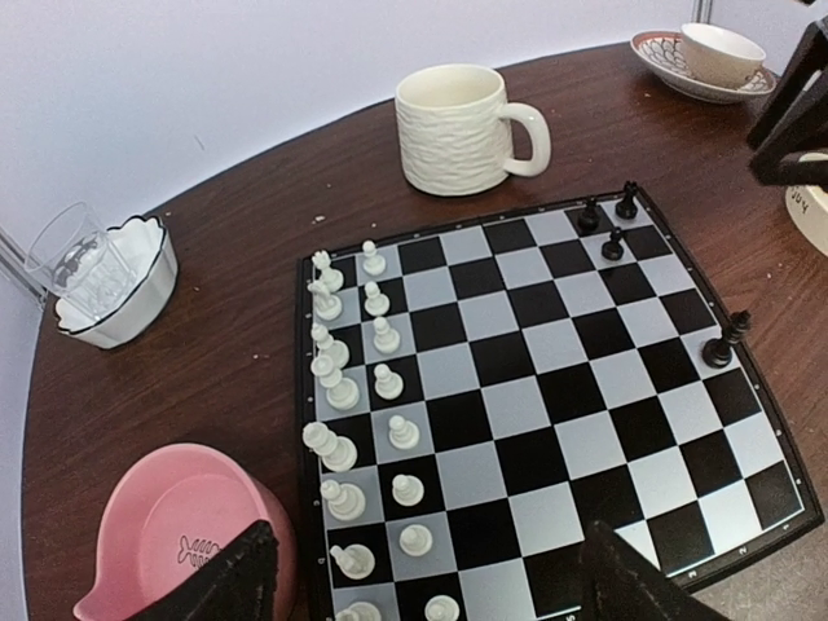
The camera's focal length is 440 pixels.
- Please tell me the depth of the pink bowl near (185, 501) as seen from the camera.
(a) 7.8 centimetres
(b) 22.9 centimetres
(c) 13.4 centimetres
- (b) 22.9 centimetres
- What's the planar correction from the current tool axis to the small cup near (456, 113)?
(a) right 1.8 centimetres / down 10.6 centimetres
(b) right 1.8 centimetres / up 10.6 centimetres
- (b) right 1.8 centimetres / up 10.6 centimetres
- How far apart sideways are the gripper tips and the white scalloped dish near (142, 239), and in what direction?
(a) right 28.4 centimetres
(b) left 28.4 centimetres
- (b) left 28.4 centimetres
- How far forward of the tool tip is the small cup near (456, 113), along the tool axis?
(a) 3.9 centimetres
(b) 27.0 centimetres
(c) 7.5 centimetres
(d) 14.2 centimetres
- (b) 27.0 centimetres
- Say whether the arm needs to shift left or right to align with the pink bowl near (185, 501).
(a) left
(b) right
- (a) left
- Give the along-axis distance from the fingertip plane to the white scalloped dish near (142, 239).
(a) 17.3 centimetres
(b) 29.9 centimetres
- (b) 29.9 centimetres
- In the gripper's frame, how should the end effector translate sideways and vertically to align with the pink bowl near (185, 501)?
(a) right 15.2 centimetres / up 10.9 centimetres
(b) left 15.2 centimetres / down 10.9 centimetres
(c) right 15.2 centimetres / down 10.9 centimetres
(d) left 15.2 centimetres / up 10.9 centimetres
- (b) left 15.2 centimetres / down 10.9 centimetres
